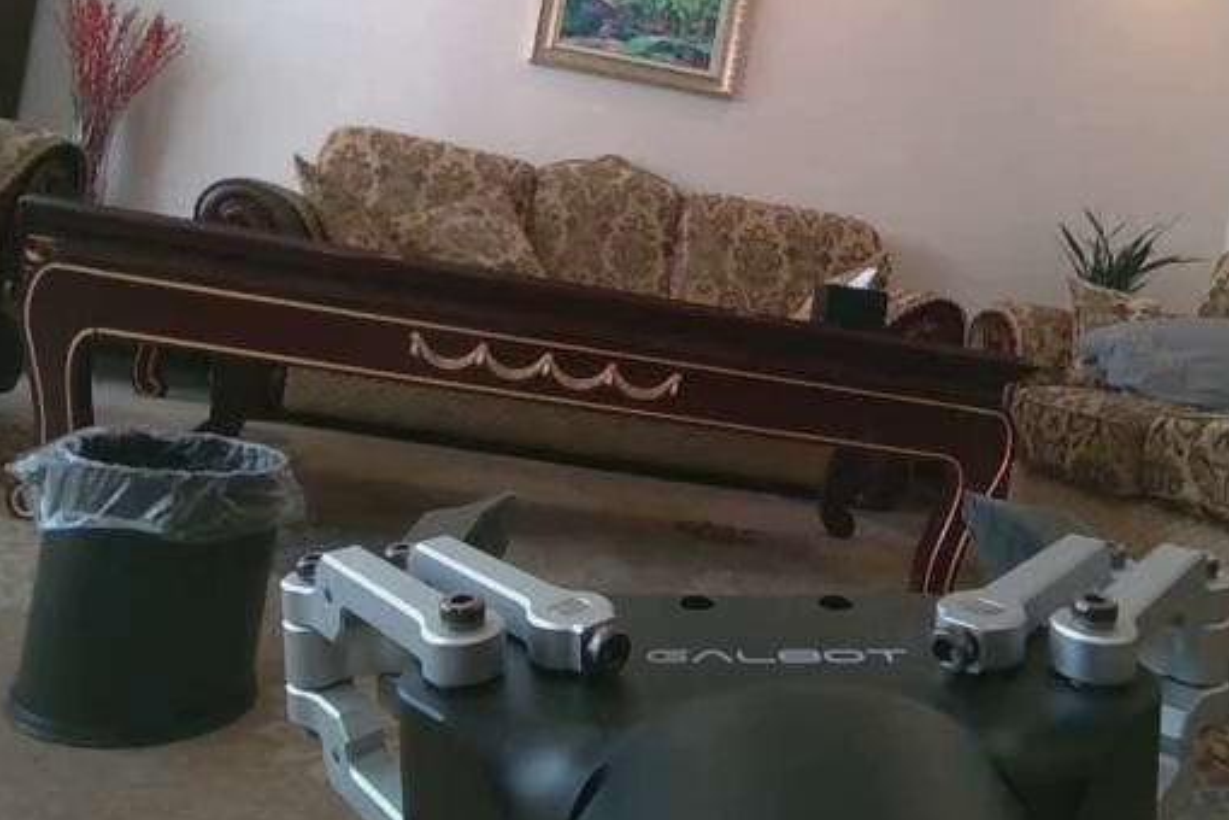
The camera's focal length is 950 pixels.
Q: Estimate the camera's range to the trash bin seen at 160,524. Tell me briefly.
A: Somewhere near 88.2 centimetres.
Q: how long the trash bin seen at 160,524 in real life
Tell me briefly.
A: Roughly 33.4 centimetres at its longest.
